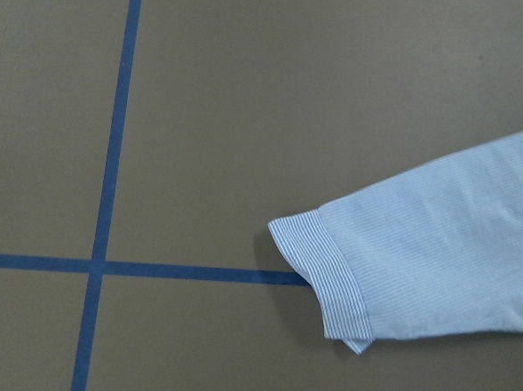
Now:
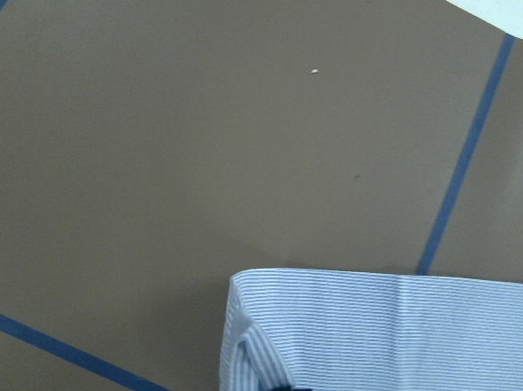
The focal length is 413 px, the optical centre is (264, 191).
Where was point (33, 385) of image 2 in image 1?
[309, 314]
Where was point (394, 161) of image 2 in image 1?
[496, 40]
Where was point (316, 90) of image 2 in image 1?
[412, 5]
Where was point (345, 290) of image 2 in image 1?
[508, 152]
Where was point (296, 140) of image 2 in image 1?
[415, 49]
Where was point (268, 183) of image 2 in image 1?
[411, 91]
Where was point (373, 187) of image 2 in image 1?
[490, 66]
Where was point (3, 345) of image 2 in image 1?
[271, 291]
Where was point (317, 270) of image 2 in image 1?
[480, 145]
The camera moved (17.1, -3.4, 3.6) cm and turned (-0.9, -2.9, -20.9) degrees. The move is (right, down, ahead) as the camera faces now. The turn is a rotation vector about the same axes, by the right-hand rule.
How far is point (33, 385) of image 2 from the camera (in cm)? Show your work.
Match in image 1: (309, 314)
Lens distortion: small
Corrected for the turn = (309, 314) rotated by (0.9, 2.9, 20.9) degrees = (284, 319)
Parallax in x = 284 - 33 = 251 px
Pixels from centre = 284 - 264 = 20 px
Depth = (focal length * move right - pixels from centre * move ahead) / parallax = (413 * 17.1 - 20 * 3.6) / 251 = (7062.3 - 72) / 251 = 6990.3 / 251 = 27.8 cm
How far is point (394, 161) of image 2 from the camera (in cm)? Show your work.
Match in image 1: (496, 40)
Lens distortion: small
Corrected for the turn = (496, 40) rotated by (0.9, 2.9, 20.9) degrees = (567, 128)
Parallax in x = 567 - 394 = 173 px
Pixels from centre = 567 - 264 = 303 px
Depth = (focal length * move right - pixels from centre * move ahead) / parallax = (413 * 17.1 - 303 * 3.6) / 173 = (7062.3 - 1090.8) / 173 = 5971.5 / 173 = 34.5 cm
